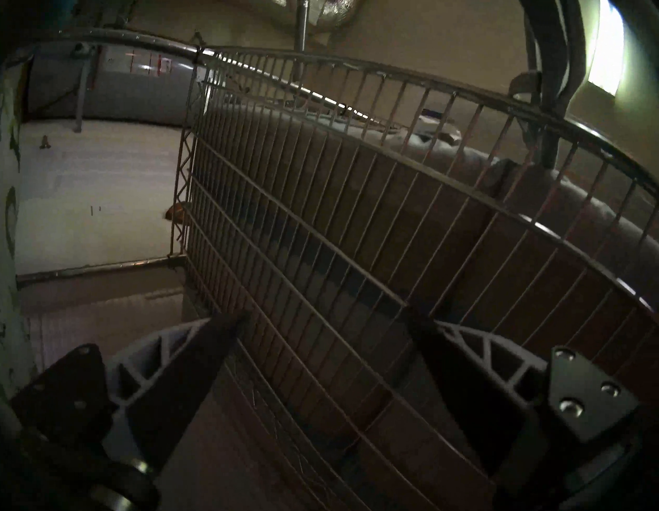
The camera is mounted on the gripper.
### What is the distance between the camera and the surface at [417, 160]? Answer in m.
0.179

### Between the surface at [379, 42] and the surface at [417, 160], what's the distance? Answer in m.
2.720

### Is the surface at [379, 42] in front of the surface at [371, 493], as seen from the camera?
no

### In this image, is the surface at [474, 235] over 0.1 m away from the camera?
yes

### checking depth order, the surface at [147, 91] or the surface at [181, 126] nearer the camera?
surface at [147, 91]

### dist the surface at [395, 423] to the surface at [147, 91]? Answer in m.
2.186

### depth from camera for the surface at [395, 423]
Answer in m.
0.221

